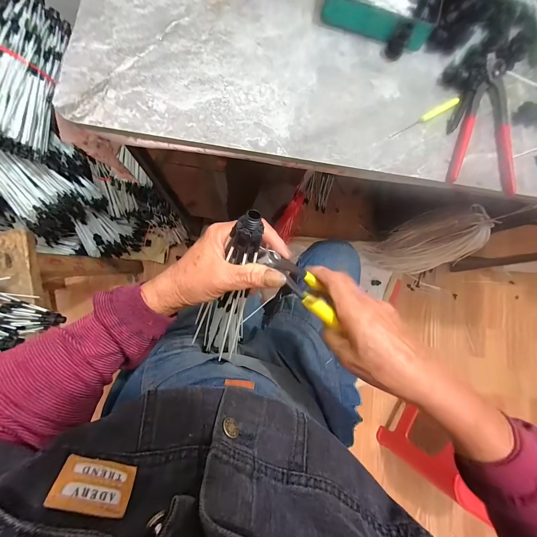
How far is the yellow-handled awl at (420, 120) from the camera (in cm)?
35.1
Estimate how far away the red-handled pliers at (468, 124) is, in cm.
35.6
